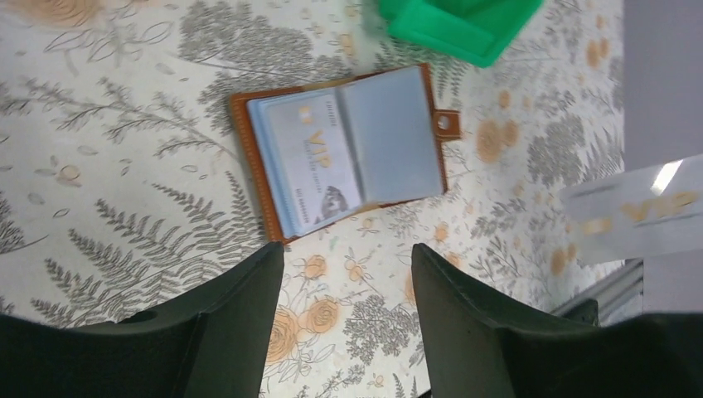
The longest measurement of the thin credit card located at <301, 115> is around 9 cm.
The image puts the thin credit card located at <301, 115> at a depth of 24 cm.
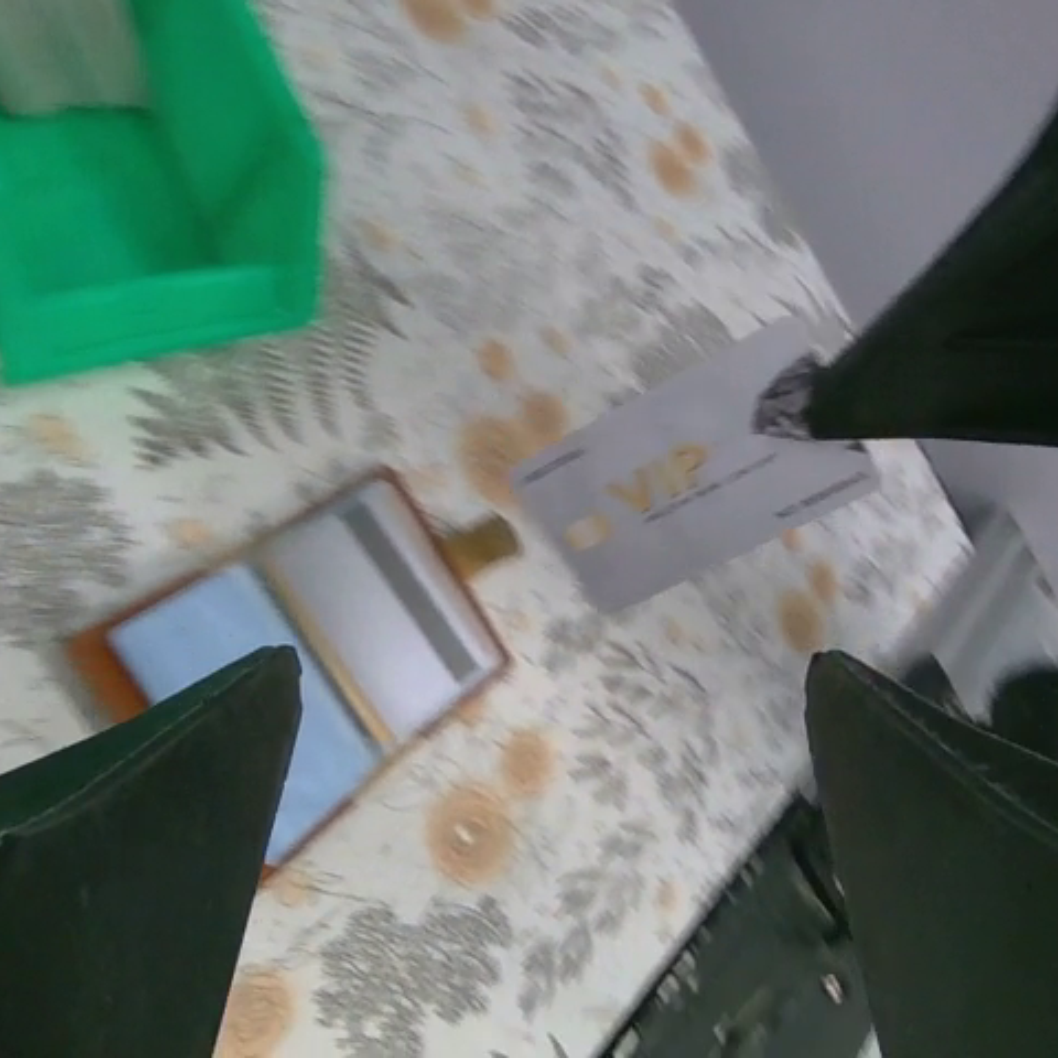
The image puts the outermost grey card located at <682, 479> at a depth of 24 cm.
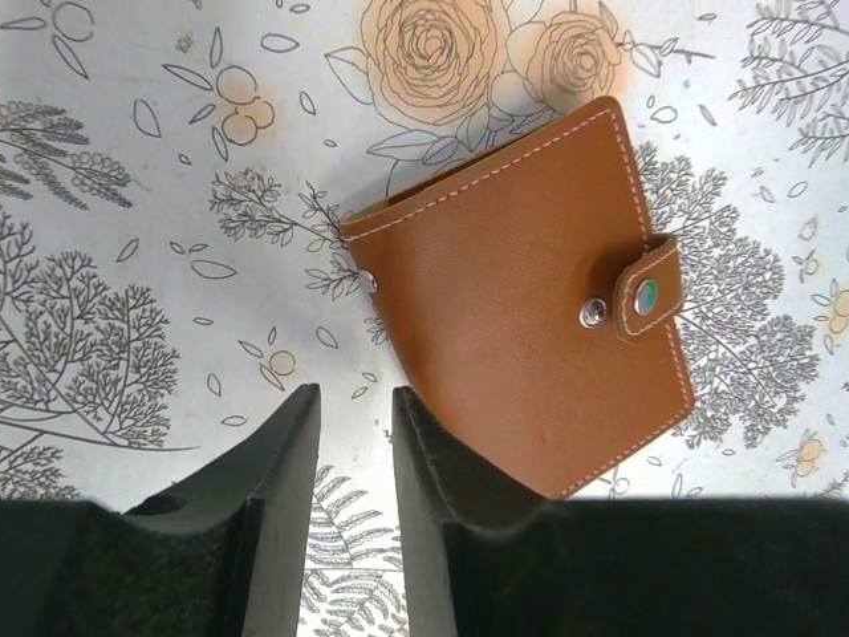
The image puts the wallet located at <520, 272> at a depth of 15 cm.
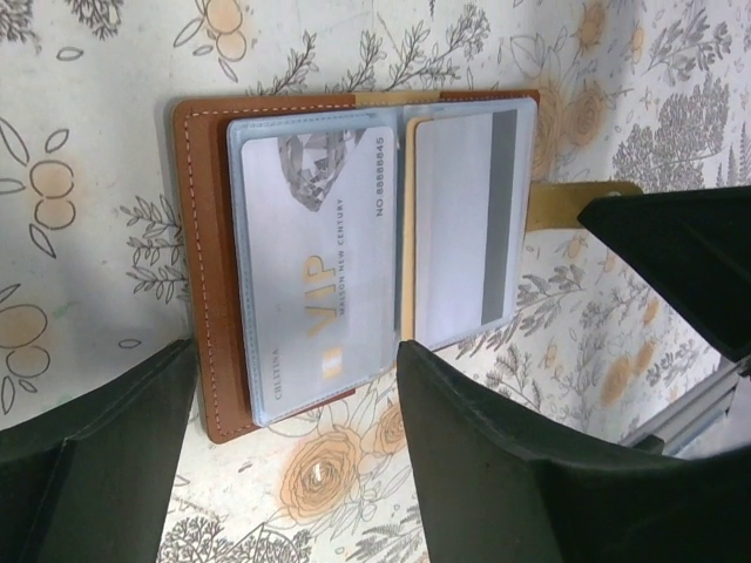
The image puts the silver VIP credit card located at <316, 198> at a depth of 15 cm.
